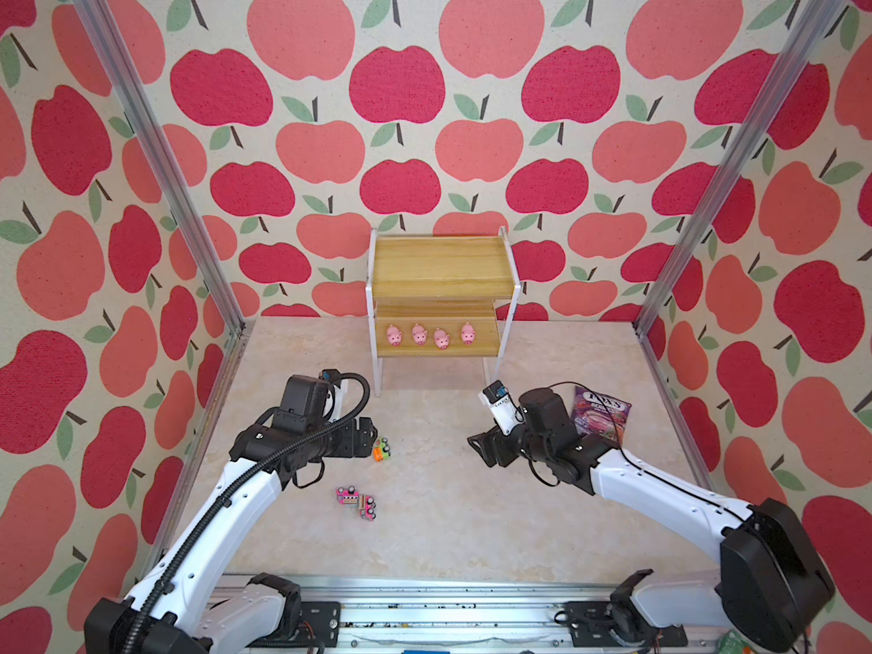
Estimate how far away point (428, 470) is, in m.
0.948
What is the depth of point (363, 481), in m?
0.932
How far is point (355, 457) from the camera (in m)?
0.705
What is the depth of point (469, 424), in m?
1.026
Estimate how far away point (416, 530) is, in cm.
86.4
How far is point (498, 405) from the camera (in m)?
0.762
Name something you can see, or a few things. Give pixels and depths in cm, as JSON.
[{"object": "wooden two-tier shelf", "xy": [445, 295], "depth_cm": 82.3}, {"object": "pink pig toy", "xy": [393, 335], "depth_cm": 95.8}, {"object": "pink pig toy near shelf", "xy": [468, 333], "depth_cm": 96.3}, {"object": "pink green toy truck", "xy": [367, 504], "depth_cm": 87.4}, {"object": "pink toy car", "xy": [349, 497], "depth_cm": 88.5}, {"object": "pink pig toy", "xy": [419, 334], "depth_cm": 95.9}]
